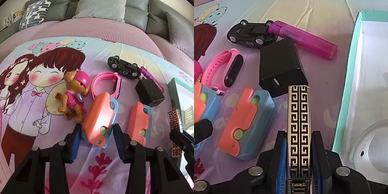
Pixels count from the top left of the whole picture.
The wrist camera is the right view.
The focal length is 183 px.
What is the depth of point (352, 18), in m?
0.212
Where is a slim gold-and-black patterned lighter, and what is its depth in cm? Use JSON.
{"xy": [299, 122], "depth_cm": 11.6}
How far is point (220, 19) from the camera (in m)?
0.307
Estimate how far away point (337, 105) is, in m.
0.162
